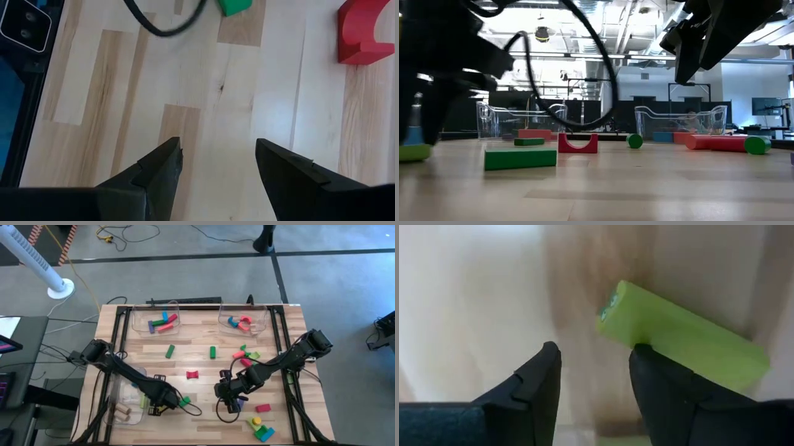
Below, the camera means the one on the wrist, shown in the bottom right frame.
Prompt: Where does the lime block at <683, 334> sit, left or right, with respect to the gripper?
Response: From what I can see, right.

